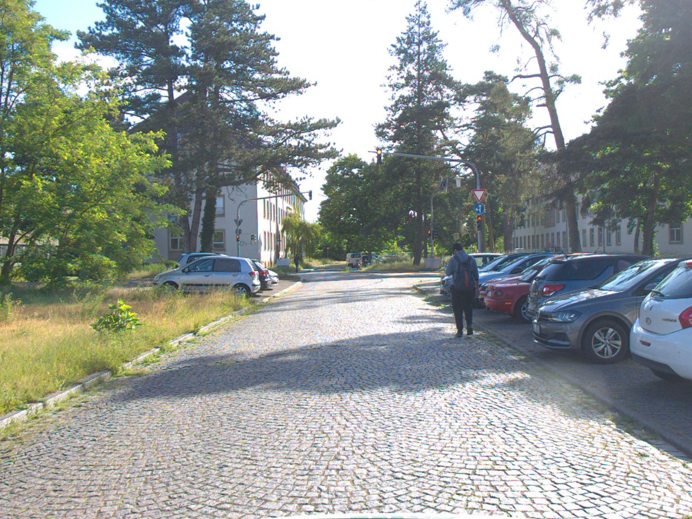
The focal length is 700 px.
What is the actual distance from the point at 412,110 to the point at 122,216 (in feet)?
152

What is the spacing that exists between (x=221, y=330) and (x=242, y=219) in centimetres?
5905

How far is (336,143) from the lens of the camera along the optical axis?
4409cm

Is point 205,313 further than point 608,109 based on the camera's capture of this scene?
No

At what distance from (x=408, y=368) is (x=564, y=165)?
18.1 m

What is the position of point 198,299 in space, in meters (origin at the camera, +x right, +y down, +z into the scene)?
(-4.27, 1.11, 20.43)

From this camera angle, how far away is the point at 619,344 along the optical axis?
380 inches

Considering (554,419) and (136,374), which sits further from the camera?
(136,374)

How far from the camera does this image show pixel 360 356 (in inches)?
408

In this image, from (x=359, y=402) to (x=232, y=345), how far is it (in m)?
5.71

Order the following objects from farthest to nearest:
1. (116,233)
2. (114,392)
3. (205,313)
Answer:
(116,233) → (205,313) → (114,392)

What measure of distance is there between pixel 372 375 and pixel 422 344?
329 cm

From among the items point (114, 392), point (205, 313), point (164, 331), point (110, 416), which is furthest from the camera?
point (205, 313)

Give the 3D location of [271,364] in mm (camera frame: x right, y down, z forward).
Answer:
(-1051, 1410, 9910)

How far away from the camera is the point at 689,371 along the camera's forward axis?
23.1ft

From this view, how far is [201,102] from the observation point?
41160 millimetres

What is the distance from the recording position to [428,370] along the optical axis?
9.13 m

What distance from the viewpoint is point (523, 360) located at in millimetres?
10442

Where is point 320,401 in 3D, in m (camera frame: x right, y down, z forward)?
(-0.27, 1.43, 7.38)

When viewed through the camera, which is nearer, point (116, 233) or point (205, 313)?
point (205, 313)

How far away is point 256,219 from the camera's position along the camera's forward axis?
73.7m

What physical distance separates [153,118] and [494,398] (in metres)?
38.1

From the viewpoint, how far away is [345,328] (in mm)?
14310
